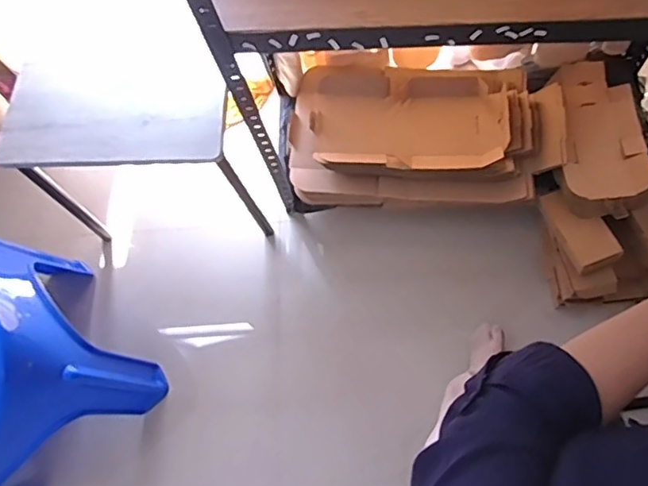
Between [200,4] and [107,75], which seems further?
[107,75]

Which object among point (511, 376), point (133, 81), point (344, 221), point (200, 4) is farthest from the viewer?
point (344, 221)

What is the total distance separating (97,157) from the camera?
1.120 meters

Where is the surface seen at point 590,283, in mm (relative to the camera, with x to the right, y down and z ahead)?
(596, 91, 1174)

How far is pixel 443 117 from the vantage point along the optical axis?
4.207 feet

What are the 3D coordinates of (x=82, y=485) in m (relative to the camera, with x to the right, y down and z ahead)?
(-0.521, 0.534, 1.365)

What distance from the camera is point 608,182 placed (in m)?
1.201

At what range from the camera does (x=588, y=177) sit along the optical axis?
1.213 m

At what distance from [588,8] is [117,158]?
0.874 m

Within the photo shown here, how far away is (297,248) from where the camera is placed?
1511 millimetres

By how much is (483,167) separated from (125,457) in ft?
3.427

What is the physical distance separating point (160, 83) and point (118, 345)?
2.353ft

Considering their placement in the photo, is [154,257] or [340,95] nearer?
[340,95]

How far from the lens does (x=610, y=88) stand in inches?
50.14

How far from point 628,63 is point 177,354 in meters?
1.434

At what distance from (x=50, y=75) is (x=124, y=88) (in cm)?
15.0

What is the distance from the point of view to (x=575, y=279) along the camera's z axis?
119.3 centimetres

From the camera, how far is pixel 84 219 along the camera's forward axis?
57.22 inches

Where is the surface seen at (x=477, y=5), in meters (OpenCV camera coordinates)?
(0.233, -0.363, 0.809)

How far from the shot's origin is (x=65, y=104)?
1.171m

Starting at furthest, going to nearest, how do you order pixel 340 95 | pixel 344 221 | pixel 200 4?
pixel 344 221
pixel 340 95
pixel 200 4

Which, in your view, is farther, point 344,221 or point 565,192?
point 344,221

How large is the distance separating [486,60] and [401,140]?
1.485 ft
